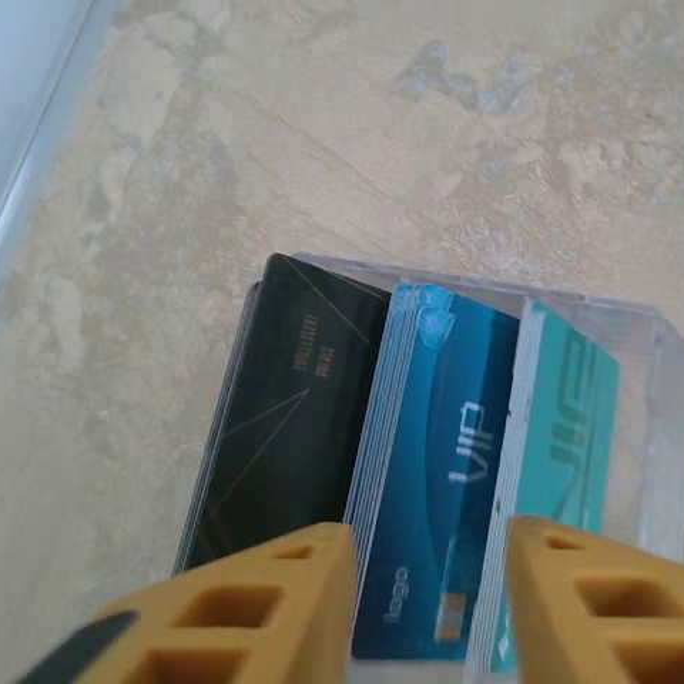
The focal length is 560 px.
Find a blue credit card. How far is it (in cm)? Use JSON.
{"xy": [423, 563], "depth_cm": 13.4}
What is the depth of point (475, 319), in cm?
14.7
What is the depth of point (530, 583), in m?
0.071
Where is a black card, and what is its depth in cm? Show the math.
Position in the image: (275, 473)
Endpoints: (218, 410), (357, 446)
Size in the image = sqrt((357 - 218)^2 + (446 - 410)^2) = 144 px
Real size: about 3.6 cm
Depth = focal length * real size / size in the image = 560 * 3.6 / 144 = 14.0 cm
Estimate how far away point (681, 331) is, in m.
0.182
